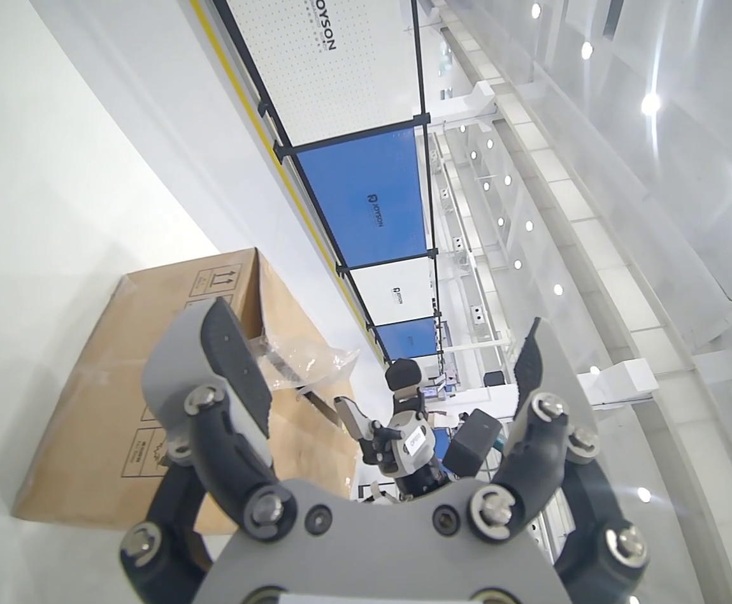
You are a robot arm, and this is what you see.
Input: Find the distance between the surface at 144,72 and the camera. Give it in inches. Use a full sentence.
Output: In this image, the depth of the surface at 144,72 is roughly 46.8 inches.
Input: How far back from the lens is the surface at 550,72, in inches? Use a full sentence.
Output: The surface at 550,72 is at a depth of 221.9 inches.
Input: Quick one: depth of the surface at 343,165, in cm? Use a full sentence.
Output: Along the camera's viewing axis, the surface at 343,165 is 247.9 centimeters out.
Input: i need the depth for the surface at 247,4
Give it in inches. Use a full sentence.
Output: Seen from the camera, the surface at 247,4 lies at a depth of 64.6 inches.
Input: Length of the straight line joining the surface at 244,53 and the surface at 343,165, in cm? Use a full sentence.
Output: Measured in 3D, the distance from the surface at 244,53 to the surface at 343,165 is 94.9 centimeters.
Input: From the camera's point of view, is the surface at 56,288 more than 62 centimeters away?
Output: no
